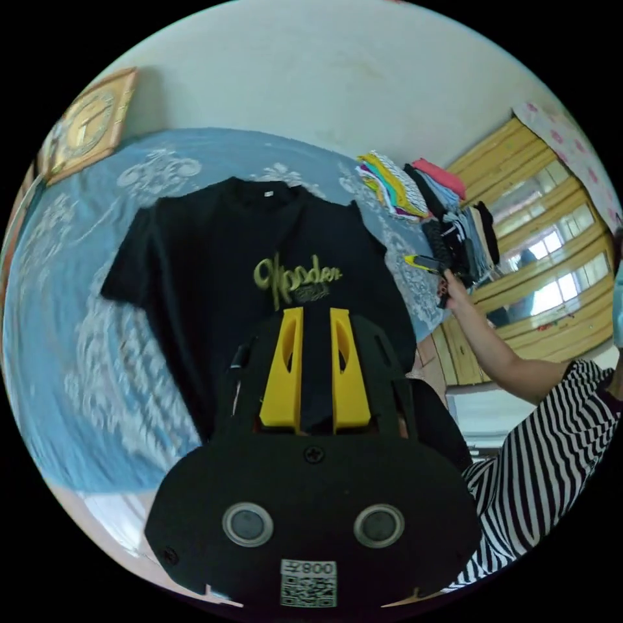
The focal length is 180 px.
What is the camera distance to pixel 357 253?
1.790ft

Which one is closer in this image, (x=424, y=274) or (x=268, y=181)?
(x=268, y=181)

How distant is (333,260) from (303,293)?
6.01 inches

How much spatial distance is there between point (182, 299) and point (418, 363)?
1.800m

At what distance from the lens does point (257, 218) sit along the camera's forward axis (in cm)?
41.6

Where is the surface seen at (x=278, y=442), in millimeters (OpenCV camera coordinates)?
(-11, 40, 50)

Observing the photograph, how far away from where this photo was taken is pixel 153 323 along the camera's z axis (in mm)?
245

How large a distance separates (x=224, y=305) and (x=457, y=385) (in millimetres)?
2375

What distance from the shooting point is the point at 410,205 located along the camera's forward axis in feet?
2.461

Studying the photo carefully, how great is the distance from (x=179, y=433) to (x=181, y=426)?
0.046ft

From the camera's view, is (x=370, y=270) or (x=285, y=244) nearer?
(x=285, y=244)

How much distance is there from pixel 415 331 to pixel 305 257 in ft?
1.410

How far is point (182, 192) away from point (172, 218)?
4.65 inches

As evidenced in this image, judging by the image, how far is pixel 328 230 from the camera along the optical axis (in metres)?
0.521

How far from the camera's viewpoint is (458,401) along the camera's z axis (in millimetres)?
1574

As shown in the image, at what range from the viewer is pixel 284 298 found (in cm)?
38.7

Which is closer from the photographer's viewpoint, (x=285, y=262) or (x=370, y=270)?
(x=285, y=262)

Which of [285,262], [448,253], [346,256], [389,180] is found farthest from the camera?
[448,253]

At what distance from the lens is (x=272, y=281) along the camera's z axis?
0.382 metres

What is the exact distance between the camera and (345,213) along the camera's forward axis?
0.583 m

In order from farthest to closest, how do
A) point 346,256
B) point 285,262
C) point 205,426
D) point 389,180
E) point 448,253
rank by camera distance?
point 448,253 → point 389,180 → point 346,256 → point 285,262 → point 205,426

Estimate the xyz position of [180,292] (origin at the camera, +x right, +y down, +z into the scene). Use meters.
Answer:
(-0.250, -0.047, 0.284)

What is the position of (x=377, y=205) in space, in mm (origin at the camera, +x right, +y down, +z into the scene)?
(318, -563, 785)
